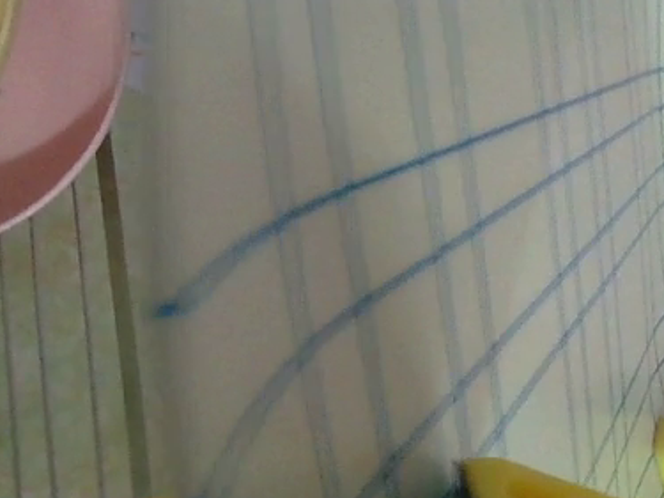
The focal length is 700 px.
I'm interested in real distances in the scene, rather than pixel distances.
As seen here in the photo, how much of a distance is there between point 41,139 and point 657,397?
0.973 feet

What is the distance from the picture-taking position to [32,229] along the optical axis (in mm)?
542

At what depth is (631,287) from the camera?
0.199 metres

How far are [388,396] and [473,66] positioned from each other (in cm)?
6.1

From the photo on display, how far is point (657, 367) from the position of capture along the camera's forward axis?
0.220 m

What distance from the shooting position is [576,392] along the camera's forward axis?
0.158 meters

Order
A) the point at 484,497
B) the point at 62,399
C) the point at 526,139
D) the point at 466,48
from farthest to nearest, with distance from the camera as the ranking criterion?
the point at 62,399 > the point at 526,139 > the point at 466,48 > the point at 484,497

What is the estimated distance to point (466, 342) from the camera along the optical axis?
11.5 centimetres

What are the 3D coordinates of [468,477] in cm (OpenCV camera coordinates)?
(1.6, 2.7, 8.1)

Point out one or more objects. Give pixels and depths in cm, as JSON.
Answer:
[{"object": "pink plate", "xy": [43, 107], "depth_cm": 34.9}]

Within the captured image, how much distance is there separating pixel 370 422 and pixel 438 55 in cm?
5.9

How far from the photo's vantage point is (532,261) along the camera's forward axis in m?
0.140

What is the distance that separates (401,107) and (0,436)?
1.539 feet

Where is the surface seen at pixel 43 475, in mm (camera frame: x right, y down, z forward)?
(-205, 161, 512)

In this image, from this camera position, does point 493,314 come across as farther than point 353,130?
Yes

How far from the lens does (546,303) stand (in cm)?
14.5

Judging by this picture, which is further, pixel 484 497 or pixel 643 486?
pixel 643 486

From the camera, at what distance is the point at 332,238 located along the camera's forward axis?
8.9 cm
